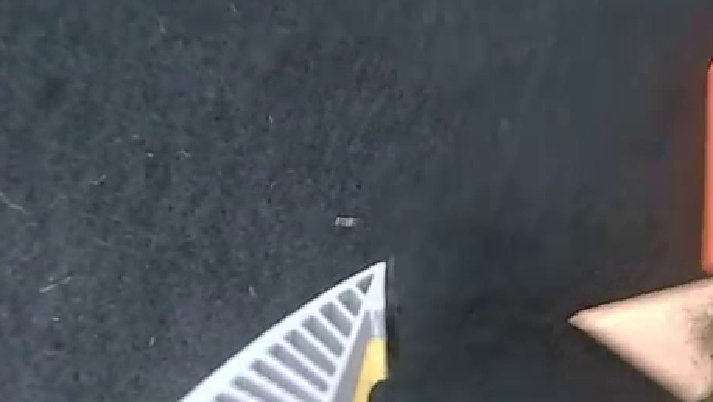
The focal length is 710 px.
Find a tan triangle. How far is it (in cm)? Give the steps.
Location: (648, 329)
Endpoints: (652, 293), (678, 397)
Span in the image = √((678 − 652)² + (397 − 293)²) = 107 px
True span ≈ 2.4 cm
Distance = focal length × true span / span in the image = 710 × 2.4 / 107 = 15.9 cm
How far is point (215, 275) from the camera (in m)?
0.15
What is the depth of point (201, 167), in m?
0.15
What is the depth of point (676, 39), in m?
0.16
